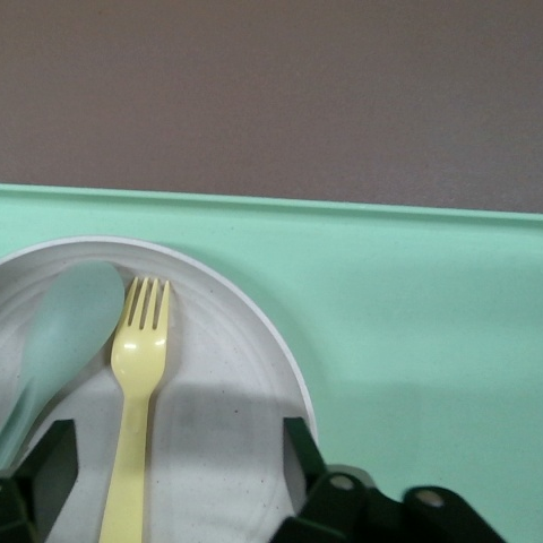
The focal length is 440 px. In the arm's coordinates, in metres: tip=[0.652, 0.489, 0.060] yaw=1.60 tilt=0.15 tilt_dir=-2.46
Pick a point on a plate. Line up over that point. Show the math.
Plate: pixel (232, 384)
Where the gripper would land: (196, 392)
Offset right in the picture: about 0.018 m
Offset up in the picture: about 0.004 m
Picture right, in the arm's axes = (cos(yaw), sin(yaw)) = (cos(1.60), sin(1.60)) = (-0.029, 1.000)
Picture up, in the arm's axes = (-sin(yaw), cos(yaw)) = (-1.000, -0.029)
Move = offset right * picture right + offset up * picture up = 0.018 * (-0.029, 1.000) + 0.004 * (-1.000, -0.029) = (-0.005, 0.018) m
New position = tip + move = (0.652, 0.489) + (-0.005, 0.018) = (0.647, 0.507) m
Distance to move = sqrt((-0.005)^2 + 0.018^2) = 0.019 m
Already lined up (within 0.02 m)? 0.019 < 0.02, so yes
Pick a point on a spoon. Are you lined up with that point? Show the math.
Spoon: pixel (76, 316)
Where the gripper would land: (196, 392)
Offset right in the picture: about -0.050 m
Offset up in the picture: about 0.041 m
Picture right, in the arm's axes = (cos(yaw), sin(yaw)) = (cos(1.60), sin(1.60)) = (-0.029, 1.000)
Picture up, in the arm's axes = (-sin(yaw), cos(yaw)) = (-1.000, -0.029)
Move = offset right * picture right + offset up * picture up = -0.050 * (-0.029, 1.000) + 0.041 * (-1.000, -0.029) = (-0.040, -0.051) m
New position = tip + move = (0.652, 0.489) + (-0.040, -0.051) = (0.612, 0.438) m
Distance to move = sqrt((-0.040)^2 + (-0.051)^2) = 0.065 m
Lined up (within 0.02 m)? 0.065 >= 0.02, so no
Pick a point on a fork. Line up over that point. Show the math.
Fork: pixel (141, 333)
Where the gripper would land: (196, 392)
Offset right in the picture: about -0.024 m
Offset up in the picture: about 0.033 m
Picture right, in the arm's axes = (cos(yaw), sin(yaw)) = (cos(1.60), sin(1.60)) = (-0.029, 1.000)
Picture up, in the arm's axes = (-sin(yaw), cos(yaw)) = (-1.000, -0.029)
Move = offset right * picture right + offset up * picture up = -0.024 * (-0.029, 1.000) + 0.033 * (-1.000, -0.029) = (-0.032, -0.025) m
New position = tip + move = (0.652, 0.489) + (-0.032, -0.025) = (0.620, 0.464) m
Distance to move = sqrt((-0.032)^2 + (-0.025)^2) = 0.041 m
Already lined up (within 0.02 m)? 0.041 >= 0.02, so no
